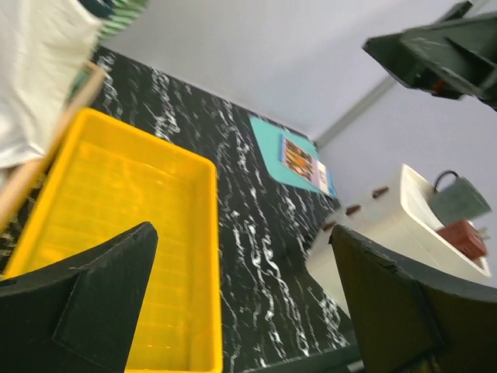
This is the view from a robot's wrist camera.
Question: Suppose a sheet of paper hides the photo's right half. Would most of the white garment near (47, 35) be hidden?
Answer: no

Question: If you cut the picture in two and binned the half without the part of the yellow plastic tray near (118, 178), which half, left or right, did you bin?
Answer: right

